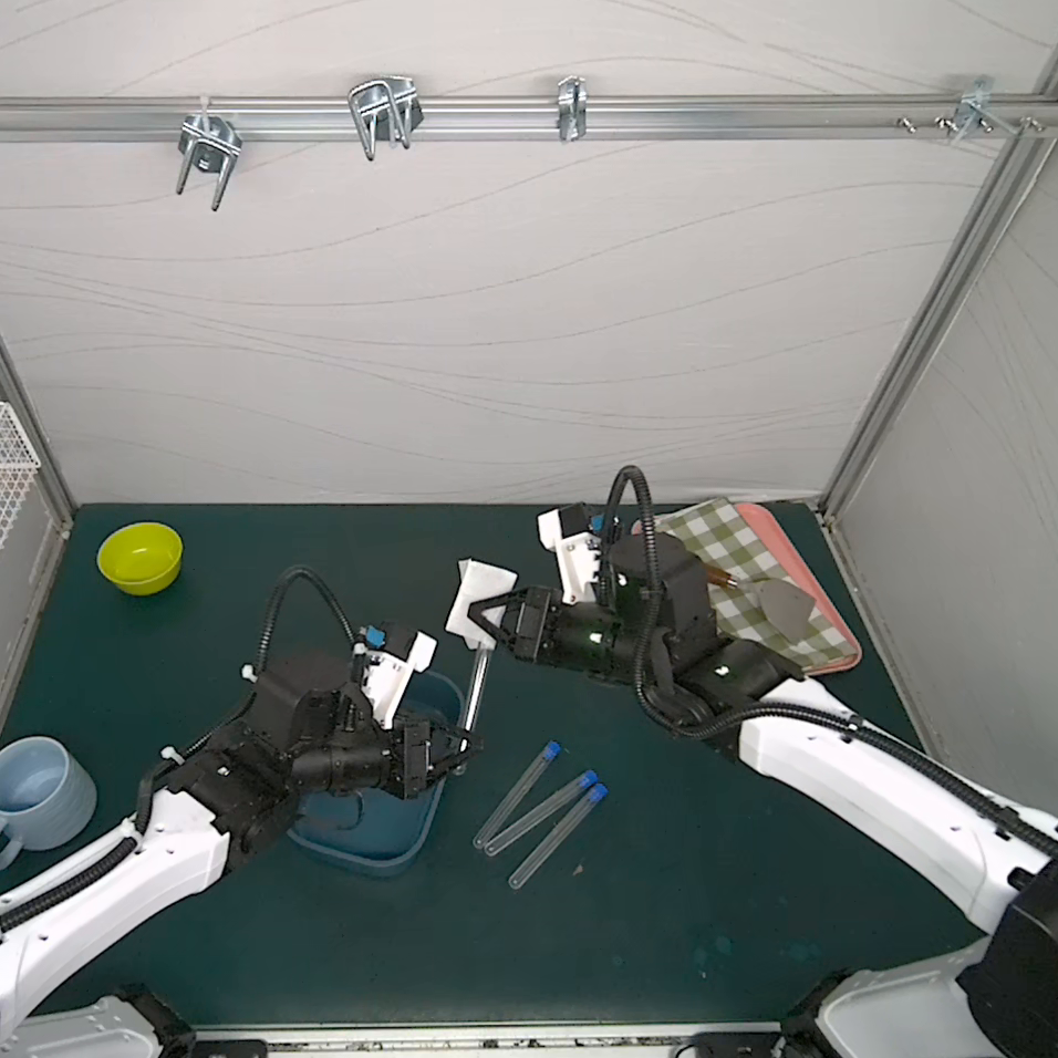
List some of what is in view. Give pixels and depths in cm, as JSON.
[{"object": "blue capped test tube", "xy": [553, 751], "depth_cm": 96.8}, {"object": "aluminium cross rail", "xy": [215, 123], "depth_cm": 78.9}, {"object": "wooden handled metal spatula", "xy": [790, 604], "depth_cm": 110.4}, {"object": "yellow green bowl", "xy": [139, 559], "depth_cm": 113.9}, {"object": "blue plastic tub", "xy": [367, 833], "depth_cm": 90.2}]
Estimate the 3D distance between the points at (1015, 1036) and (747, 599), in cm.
71.3
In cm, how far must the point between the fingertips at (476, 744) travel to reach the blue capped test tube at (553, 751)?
24.4
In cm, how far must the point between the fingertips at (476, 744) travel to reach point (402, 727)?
11.2
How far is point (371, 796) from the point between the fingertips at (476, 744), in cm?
11.6
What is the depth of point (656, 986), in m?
0.814
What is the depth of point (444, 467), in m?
1.198
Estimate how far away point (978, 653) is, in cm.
80.2
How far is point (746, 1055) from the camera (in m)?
0.764
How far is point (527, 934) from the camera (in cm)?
84.3
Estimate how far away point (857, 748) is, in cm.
52.0
